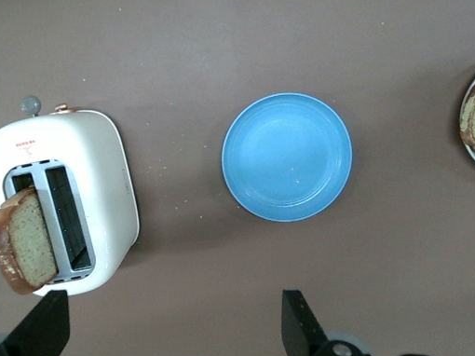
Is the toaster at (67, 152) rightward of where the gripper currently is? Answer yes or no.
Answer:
No.
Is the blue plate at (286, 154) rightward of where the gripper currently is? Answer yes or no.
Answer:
Yes.
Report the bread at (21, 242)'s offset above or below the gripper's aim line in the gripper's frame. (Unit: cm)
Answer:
The gripper should go 4.4 centimeters down.
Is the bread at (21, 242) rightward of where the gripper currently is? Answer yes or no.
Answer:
No.
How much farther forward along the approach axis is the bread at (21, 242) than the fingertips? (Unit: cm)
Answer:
21.3 centimeters or so.
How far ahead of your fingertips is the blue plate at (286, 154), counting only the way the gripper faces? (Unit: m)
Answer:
0.408 meters ahead.
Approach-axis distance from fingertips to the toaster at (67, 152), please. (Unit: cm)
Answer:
It's 25.6 centimeters.
